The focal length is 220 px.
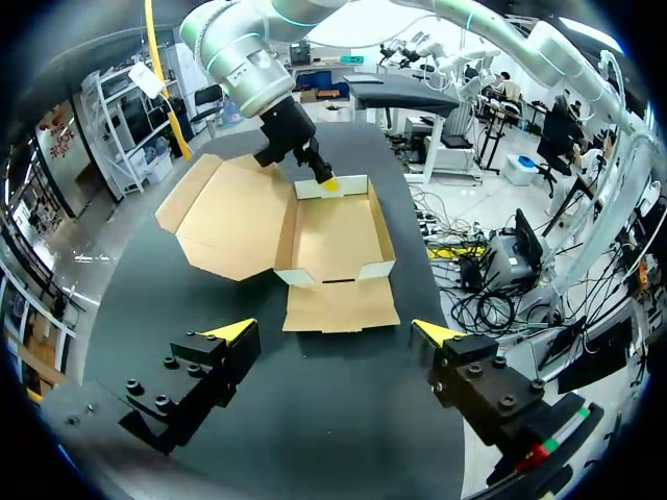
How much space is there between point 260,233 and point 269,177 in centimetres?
12.4

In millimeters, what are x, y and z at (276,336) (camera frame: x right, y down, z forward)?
(-74, 117, 254)

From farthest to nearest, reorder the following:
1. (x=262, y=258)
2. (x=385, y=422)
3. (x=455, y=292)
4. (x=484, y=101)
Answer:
(x=484, y=101), (x=455, y=292), (x=262, y=258), (x=385, y=422)

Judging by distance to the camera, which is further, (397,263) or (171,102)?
(171,102)

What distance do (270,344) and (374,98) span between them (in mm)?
1320

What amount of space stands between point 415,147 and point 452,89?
69.3 centimetres

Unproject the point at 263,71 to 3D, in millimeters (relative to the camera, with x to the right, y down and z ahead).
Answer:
(-98, -236, 219)

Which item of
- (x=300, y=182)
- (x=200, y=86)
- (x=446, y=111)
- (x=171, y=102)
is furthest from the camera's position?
(x=200, y=86)

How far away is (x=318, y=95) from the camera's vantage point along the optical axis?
11.130ft

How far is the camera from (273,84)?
0.772 feet

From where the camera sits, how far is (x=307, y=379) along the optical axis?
0.719ft

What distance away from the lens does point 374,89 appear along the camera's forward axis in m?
1.134

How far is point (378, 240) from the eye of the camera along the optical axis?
1.129ft

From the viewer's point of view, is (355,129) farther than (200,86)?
No

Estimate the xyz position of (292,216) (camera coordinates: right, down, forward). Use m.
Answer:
(-0.073, -0.048, 0.367)

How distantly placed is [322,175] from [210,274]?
25.0 centimetres

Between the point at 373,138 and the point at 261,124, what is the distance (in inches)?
120.56

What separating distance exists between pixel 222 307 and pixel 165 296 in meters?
0.130

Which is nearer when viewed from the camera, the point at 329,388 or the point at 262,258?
the point at 329,388

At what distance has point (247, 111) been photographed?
10.15 inches

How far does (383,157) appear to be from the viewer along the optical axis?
0.514 metres

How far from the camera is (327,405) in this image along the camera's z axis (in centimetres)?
19.8

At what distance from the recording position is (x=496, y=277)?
86.2 cm
